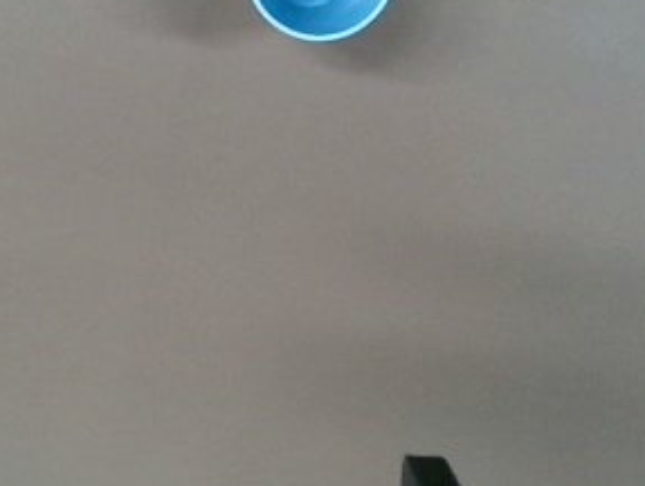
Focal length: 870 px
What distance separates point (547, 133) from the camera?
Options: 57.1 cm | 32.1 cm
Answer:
57.1 cm
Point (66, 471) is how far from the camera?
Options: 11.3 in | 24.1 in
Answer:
24.1 in
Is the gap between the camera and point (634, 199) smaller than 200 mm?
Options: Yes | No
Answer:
No
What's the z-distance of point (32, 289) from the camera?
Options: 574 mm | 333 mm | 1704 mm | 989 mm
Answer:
574 mm
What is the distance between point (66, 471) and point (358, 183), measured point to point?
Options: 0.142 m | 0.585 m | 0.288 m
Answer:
0.288 m
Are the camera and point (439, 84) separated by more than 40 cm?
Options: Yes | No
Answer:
Yes
